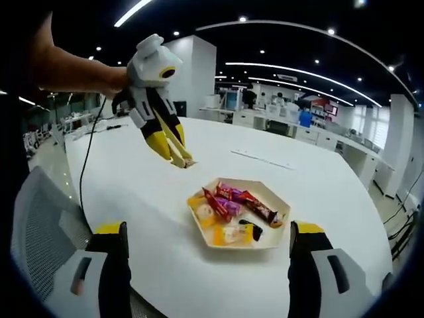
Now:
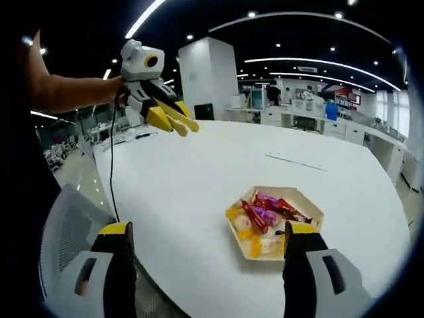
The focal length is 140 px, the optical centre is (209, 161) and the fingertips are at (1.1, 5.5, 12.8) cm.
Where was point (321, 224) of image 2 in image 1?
[287, 217]
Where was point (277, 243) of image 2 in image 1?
[241, 232]
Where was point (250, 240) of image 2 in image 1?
[212, 228]
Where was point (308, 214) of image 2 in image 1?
[273, 207]
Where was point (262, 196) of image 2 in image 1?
[225, 187]
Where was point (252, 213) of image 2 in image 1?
[215, 202]
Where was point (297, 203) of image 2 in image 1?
[261, 196]
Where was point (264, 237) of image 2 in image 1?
[228, 226]
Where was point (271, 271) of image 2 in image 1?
[237, 260]
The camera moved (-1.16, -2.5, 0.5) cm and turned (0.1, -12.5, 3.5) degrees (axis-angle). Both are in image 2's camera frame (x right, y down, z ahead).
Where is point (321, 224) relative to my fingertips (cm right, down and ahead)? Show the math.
Match in image 1: (287, 217)
Lens distortion: too large to triangulate
Depth ≈ 18.8 cm
Right of the camera ≈ 22.2 cm
Down from the camera ≈ 12.7 cm
From the fingertips = (right, down, depth) - fingertips = (22.2, 12.7, 18.8) - (1.1, 5.5, 12.8) = (21.1, 7.2, 6.0) cm
Is that point where the fingertips would close? no
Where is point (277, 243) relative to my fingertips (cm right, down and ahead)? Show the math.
Match in image 1: (241, 232)
Lens distortion: too large to triangulate
Depth ≈ 19.0 cm
Right of the camera ≈ 11.7 cm
Down from the camera ≈ 14.2 cm
From the fingertips = (right, down, depth) - fingertips = (11.7, 14.2, 19.0) - (1.1, 5.5, 12.8) = (10.6, 8.7, 6.2) cm
Is that point where the fingertips would close? no
